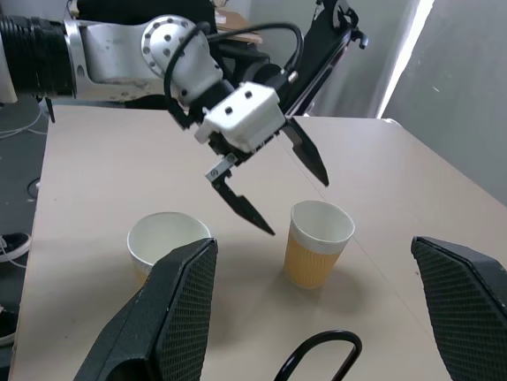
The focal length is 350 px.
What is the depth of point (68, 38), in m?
0.27
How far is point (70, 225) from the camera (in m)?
0.42
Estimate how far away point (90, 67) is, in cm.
28.0
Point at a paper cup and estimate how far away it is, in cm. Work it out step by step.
Location: (321, 232)
Edge pixels: (289, 277), (331, 205)
Apparent size = sqrt((331 - 289)^2 + (277 - 205)^2) = 83 px
Physical size ≈ 9.9 cm
Distance from the camera = focal length * physical size / apparent size = 350 * 9.9 / 83 = 41.7 cm
